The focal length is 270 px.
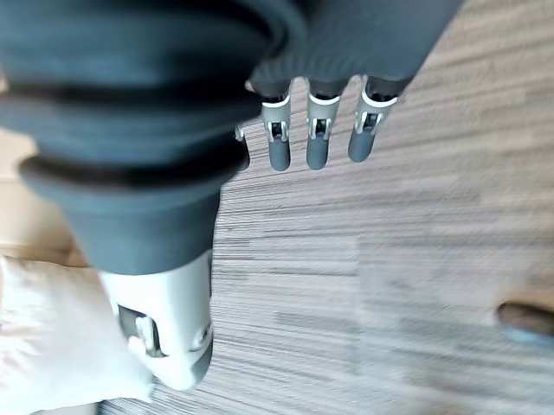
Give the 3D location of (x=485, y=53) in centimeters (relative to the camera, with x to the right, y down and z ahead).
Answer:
(48.1, -37.0, 58.5)

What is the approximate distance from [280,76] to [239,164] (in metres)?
0.033

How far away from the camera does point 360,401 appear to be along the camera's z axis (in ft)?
1.902

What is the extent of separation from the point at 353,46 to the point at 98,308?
0.881 meters

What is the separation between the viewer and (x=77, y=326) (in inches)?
28.10

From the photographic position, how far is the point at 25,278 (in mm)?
694

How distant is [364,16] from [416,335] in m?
0.634

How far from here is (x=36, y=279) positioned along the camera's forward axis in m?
0.700

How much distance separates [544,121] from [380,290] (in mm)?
459

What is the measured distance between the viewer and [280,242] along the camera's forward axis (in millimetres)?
750

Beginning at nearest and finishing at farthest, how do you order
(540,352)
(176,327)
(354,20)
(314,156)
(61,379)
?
(354,20), (176,327), (314,156), (540,352), (61,379)

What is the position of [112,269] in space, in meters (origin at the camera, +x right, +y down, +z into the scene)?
(-0.041, 0.013, 0.073)

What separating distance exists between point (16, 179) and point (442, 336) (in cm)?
116.5

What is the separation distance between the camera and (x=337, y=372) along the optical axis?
0.613 metres

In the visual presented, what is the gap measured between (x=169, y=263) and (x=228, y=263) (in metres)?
0.764

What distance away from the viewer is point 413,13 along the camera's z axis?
0.207 feet

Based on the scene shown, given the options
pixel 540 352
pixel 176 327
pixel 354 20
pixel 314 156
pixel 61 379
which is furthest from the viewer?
pixel 61 379

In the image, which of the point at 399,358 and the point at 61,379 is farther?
the point at 61,379

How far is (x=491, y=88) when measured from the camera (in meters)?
0.568

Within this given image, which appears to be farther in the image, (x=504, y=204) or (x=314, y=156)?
(x=504, y=204)

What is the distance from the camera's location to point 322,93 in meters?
0.129

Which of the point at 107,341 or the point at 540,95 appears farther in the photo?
the point at 107,341

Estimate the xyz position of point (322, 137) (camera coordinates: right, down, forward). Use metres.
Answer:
(0.035, -0.051, 0.164)
